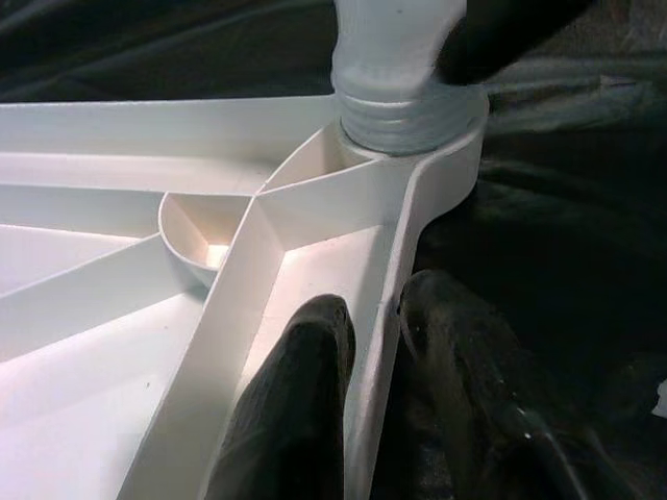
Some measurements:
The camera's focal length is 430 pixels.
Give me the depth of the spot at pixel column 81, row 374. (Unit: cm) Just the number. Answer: 16.9
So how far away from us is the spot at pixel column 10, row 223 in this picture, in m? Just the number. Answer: 0.237
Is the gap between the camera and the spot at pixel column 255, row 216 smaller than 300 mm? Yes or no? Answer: Yes.
